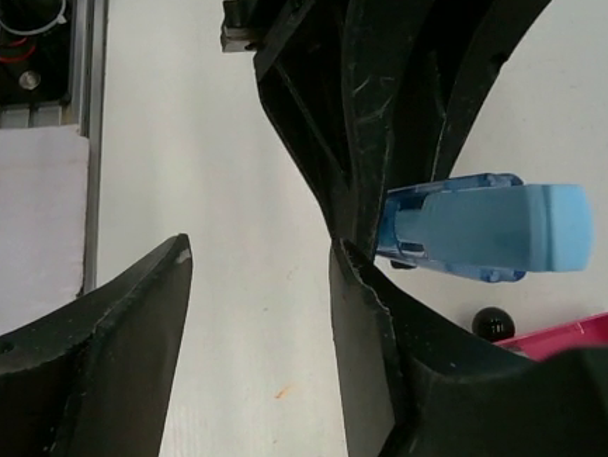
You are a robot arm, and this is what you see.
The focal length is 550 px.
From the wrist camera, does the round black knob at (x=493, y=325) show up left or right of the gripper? I'd say right.
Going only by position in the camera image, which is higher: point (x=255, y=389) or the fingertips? The fingertips are higher in the camera image.
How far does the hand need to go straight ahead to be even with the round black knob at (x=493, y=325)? Around 94 millimetres to go.
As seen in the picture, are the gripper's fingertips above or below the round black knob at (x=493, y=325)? In the picture, the gripper's fingertips are above the round black knob at (x=493, y=325).
